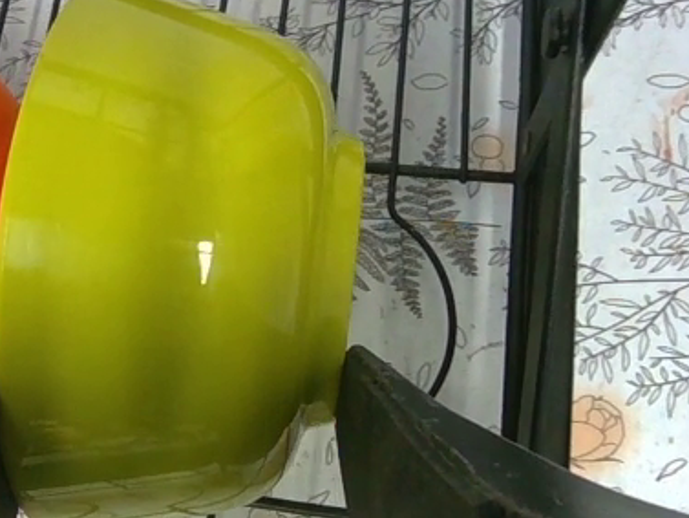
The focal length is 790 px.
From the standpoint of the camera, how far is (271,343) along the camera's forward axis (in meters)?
0.12

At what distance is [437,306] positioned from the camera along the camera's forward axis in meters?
0.23

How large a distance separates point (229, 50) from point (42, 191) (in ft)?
0.14

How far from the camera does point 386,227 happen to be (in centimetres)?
23.9

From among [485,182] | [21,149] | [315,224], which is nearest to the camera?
[21,149]

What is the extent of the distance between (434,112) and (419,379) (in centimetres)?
8.1

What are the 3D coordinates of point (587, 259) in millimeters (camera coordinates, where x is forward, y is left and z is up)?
(236, -65, 0)

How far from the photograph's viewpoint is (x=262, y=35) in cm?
14.3

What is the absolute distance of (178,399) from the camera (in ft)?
0.40

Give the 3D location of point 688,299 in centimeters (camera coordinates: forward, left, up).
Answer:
(23.3, -9.0, -1.1)

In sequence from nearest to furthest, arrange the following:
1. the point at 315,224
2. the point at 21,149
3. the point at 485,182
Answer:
the point at 21,149 → the point at 315,224 → the point at 485,182

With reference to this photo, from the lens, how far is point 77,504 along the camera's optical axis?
12.4 centimetres

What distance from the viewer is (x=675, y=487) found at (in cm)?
21.9

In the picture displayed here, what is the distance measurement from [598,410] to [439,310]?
0.05 metres

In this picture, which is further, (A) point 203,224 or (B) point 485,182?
(B) point 485,182

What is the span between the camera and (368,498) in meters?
0.12

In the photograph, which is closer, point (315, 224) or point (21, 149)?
point (21, 149)

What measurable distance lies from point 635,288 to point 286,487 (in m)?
0.11

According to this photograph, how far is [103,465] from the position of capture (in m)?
0.12

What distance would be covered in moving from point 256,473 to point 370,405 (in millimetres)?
25

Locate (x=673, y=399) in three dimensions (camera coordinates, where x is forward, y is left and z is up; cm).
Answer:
(22.5, -8.3, -3.7)

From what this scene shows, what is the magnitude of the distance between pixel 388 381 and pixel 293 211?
0.03 meters

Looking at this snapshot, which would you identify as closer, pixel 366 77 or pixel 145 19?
pixel 145 19
